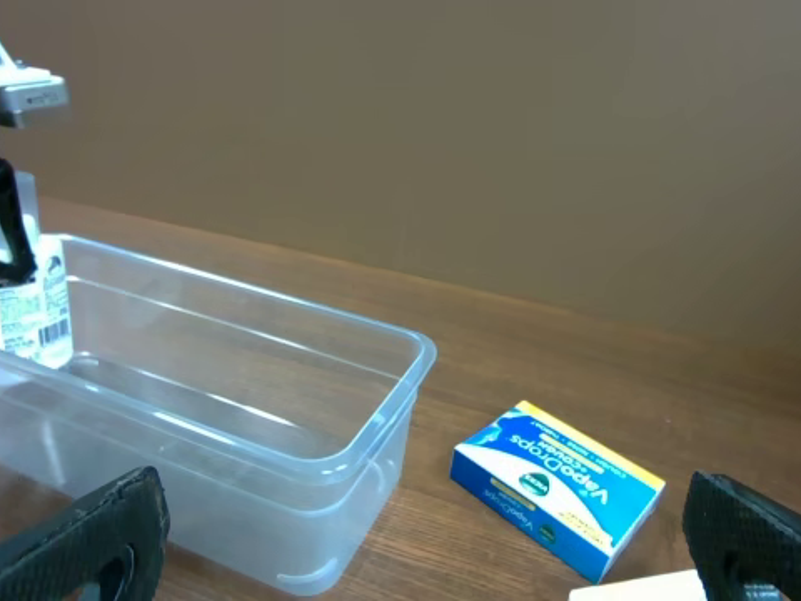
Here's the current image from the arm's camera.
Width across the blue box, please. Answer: 11.1 cm
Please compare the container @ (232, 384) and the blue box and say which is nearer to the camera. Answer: the blue box
